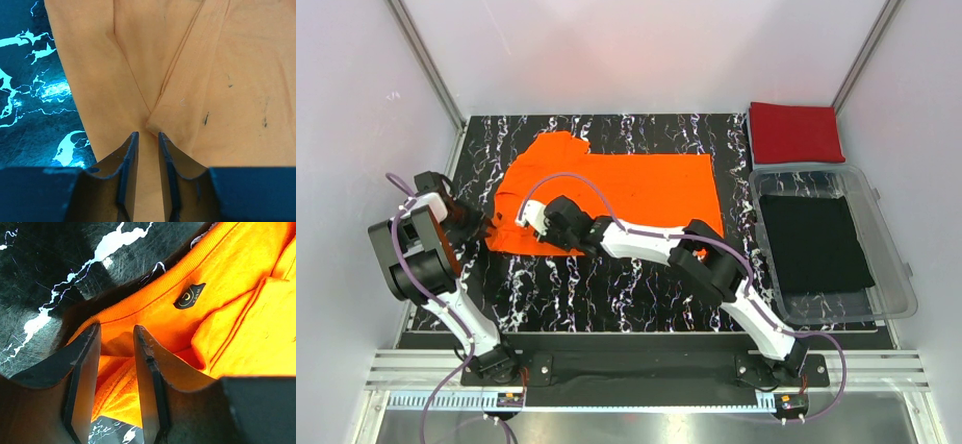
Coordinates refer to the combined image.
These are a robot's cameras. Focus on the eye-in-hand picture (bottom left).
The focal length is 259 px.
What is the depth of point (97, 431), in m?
0.243
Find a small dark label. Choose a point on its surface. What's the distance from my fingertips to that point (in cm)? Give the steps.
Where the fingertips would meet: at (114, 330), depth ≈ 14.9 cm
Small dark label: at (189, 296), depth ≈ 15.3 cm
Ahead = object depth - fingertip depth = 15.3 - 14.9 = 0.4 cm
Right of the fingertips ≈ 4.4 cm
Down from the fingertips ≈ -2.0 cm
Straight-line distance = √(ahead² + right² + down²) = √(0.4² + 4.4² + (-2.0)²) = 4.8 cm
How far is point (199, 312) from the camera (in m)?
0.179
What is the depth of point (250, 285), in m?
0.185
